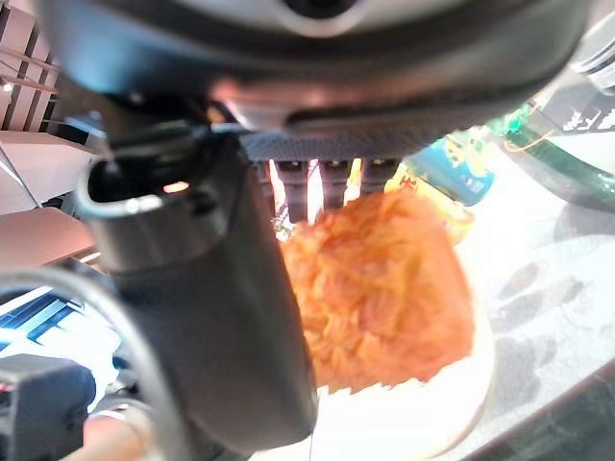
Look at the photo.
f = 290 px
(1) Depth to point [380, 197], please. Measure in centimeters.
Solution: I'd estimate 11.2 cm.
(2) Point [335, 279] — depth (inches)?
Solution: About 4.1 in.
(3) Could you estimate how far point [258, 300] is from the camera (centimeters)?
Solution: It's roughly 6.7 cm from the lens.
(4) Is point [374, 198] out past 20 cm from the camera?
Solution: No
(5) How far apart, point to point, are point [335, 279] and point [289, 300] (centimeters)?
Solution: ~3.2 cm
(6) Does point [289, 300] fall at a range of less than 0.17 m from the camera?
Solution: Yes
